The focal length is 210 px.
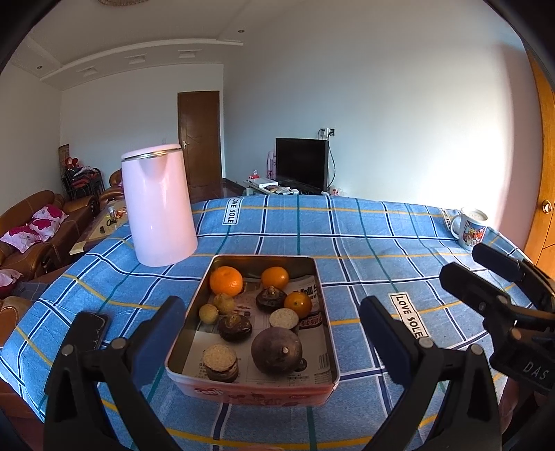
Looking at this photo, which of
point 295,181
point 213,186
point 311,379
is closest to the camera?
point 311,379

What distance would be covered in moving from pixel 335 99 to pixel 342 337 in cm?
188.2

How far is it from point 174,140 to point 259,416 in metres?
4.444

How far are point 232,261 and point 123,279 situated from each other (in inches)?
8.37

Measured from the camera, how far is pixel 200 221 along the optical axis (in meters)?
0.494

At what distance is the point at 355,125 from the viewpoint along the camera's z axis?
1.416 m

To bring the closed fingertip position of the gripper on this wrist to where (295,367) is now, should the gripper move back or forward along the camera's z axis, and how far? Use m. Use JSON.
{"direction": "forward", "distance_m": 0.038}

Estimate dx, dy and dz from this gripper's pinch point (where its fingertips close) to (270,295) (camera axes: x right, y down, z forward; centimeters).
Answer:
(-0.1, 3.9, 13.3)

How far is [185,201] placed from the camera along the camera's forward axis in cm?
37.1

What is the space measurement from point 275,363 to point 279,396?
3.2 cm

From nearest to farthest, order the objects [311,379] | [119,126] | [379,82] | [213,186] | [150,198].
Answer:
[311,379]
[150,198]
[379,82]
[119,126]
[213,186]

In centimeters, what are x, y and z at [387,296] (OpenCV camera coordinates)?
(17.6, 9.0, 27.9)

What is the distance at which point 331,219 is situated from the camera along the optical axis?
48.1cm

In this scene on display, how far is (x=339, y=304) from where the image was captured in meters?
0.275

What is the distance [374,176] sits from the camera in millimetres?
1423

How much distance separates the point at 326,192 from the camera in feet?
5.330

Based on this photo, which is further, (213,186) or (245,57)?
(213,186)

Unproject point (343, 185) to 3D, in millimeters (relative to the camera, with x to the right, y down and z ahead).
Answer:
(618, -448, 1720)

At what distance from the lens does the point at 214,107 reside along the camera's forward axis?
3.739 metres

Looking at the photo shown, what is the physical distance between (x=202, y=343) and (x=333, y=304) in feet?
0.586

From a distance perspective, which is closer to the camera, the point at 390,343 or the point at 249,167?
the point at 390,343

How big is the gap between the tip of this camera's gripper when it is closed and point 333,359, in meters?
0.094

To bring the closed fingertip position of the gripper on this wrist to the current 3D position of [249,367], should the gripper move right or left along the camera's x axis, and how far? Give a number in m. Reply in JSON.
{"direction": "left", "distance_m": 0.022}

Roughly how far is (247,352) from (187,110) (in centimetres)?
454.7

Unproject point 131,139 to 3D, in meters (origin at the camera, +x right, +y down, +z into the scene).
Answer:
(-2.652, -1.840, 3.053)

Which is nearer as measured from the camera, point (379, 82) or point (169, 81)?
point (379, 82)

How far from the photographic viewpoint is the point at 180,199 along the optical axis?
35.5cm
